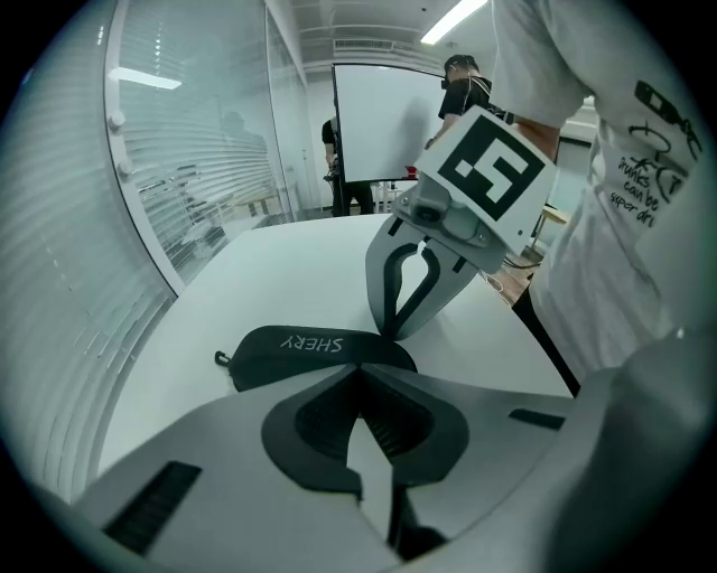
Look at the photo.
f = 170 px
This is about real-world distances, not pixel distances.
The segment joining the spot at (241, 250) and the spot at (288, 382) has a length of 43.6 cm.
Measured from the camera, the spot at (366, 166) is 101.5 cm away.
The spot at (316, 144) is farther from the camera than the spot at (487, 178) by 197.3 cm.
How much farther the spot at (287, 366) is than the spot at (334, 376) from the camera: 3.6 cm.
